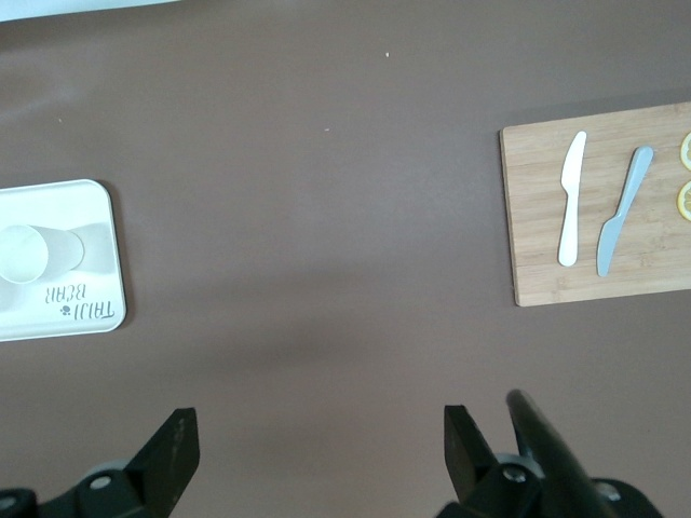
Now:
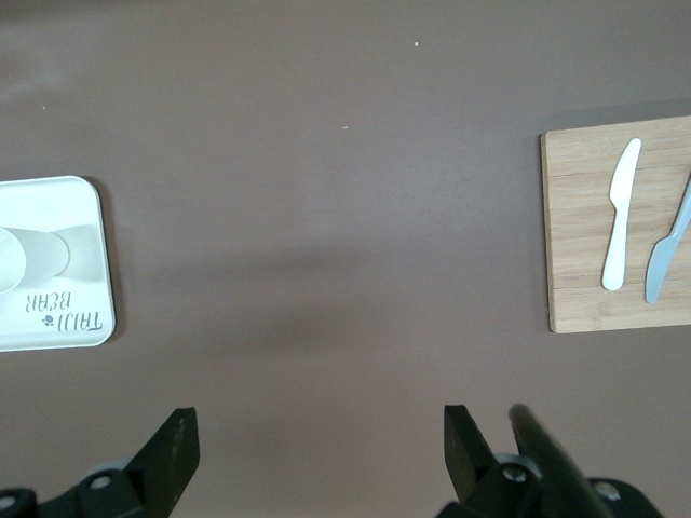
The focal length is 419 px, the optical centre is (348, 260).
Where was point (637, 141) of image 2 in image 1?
[583, 134]
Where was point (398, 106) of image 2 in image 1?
[373, 109]
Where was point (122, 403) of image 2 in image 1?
[133, 383]
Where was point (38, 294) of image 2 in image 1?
[56, 286]
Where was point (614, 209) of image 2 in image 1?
[566, 194]
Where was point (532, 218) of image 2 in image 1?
[495, 204]
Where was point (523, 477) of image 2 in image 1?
on the gripper
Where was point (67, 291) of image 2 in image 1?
[82, 283]
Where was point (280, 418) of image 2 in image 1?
[276, 392]
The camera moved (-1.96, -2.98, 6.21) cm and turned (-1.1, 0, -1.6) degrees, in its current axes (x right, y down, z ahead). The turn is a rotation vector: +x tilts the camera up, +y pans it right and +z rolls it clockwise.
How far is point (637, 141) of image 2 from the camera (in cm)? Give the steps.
Match in image 1: (583, 134)
Lens distortion: small
Without the rotation = (583, 134) rotated by (1.1, 0, 1.6) degrees = (588, 132)
Disparity in x = 588 - 637 = -49 px
Pixels from centre = 588 - 348 = 240 px
Depth = (focal length * move right - pixels from centre * move ahead) / disparity = (419 * (-1.96) - 240 * 6.21) / (-49) = (-821.24 - 1490.4) / (-49) = -2311.64 / (-49) = 47.2 cm
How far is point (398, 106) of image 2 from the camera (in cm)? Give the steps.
Match in image 1: (373, 109)
Lens distortion: small
Without the rotation = (373, 109) rotated by (1.1, 0, 1.6) degrees = (378, 101)
Disparity in x = 378 - 398 = -20 px
Pixels from centre = 378 - 348 = 30 px
Depth = (focal length * move right - pixels from centre * move ahead) / disparity = (419 * (-1.96) - 30 * 6.21) / (-20) = (-821.24 - 186.3) / (-20) = -1007.54 / (-20) = 50.4 cm
